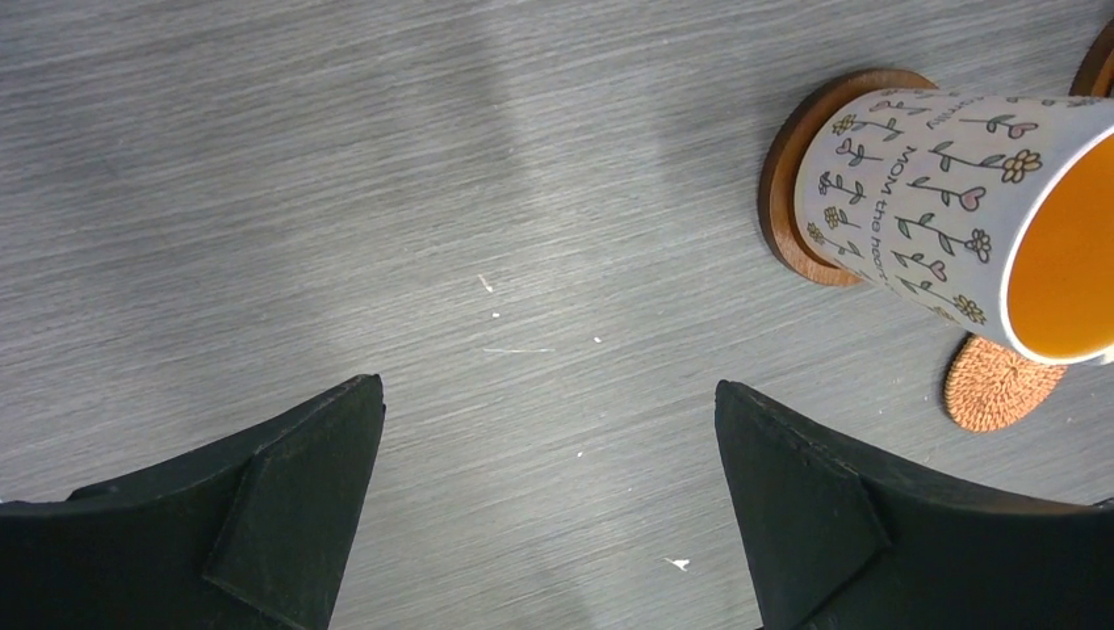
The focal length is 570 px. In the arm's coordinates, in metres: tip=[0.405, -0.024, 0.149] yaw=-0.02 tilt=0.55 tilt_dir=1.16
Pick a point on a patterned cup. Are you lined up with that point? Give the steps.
Patterned cup: at (953, 200)
Where the gripper would land: (488, 259)
Error right in the picture ≈ 0.148 m
Error up in the picture ≈ 0.039 m
Picture right, in the arm's axes = (cos(yaw), sin(yaw)) = (cos(-0.02), sin(-0.02)) = (1.000, -0.020)
Picture up, in the arm's axes = (-sin(yaw), cos(yaw)) = (0.020, 1.000)
Move = error right × picture right + error up × picture up = 0.148 × (1.000, -0.020) + 0.039 × (0.020, 1.000) = (0.149, 0.036) m
New position = tip + move = (0.405, -0.024) + (0.149, 0.036) = (0.554, 0.012) m
Length of the move = √(0.149² + 0.036²) = 0.153 m
Lined up (within 0.02 m)? 0.153 ≥ 0.02, so no
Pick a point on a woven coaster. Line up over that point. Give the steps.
Woven coaster: at (1000, 383)
Where the gripper would land: (488, 259)
Error right in the picture ≈ 0.338 m
Error up in the picture ≈ -0.105 m
Picture right, in the arm's axes = (cos(yaw), sin(yaw)) = (cos(-0.02), sin(-0.02)) = (1.000, -0.020)
Picture up, in the arm's axes = (-sin(yaw), cos(yaw)) = (0.020, 1.000)
Move = error right × picture right + error up × picture up = 0.338 × (1.000, -0.020) + (-0.105) × (0.020, 1.000) = (0.336, -0.112) m
New position = tip + move = (0.405, -0.024) + (0.336, -0.112) = (0.741, -0.136) m
Length of the move = √(0.336² + (-0.112)²) = 0.354 m
Lined up before moving (within 0.02 m)? 0.354 ≥ 0.02, so no
